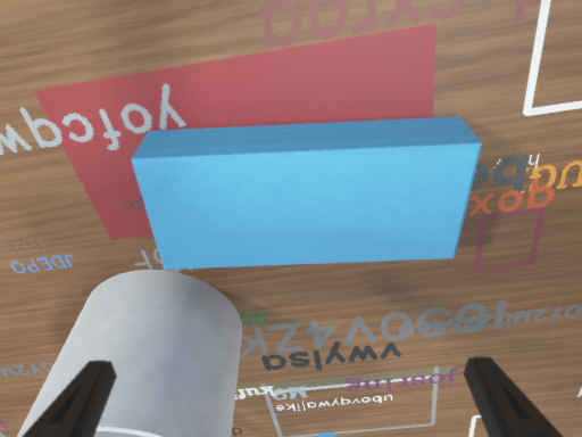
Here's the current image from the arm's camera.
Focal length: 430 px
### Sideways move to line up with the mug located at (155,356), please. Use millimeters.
left 52

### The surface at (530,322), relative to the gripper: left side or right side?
right

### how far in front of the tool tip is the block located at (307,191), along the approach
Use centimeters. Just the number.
5.8

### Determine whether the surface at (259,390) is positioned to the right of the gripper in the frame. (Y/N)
N

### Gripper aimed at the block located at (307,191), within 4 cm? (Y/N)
Y

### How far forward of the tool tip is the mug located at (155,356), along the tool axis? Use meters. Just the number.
0.038

